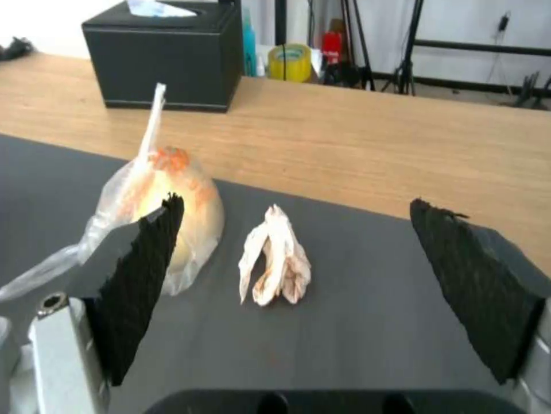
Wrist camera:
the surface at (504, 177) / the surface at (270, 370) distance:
346 mm
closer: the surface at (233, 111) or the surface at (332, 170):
the surface at (332, 170)
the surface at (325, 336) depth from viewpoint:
217 mm
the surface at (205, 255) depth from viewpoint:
260 mm
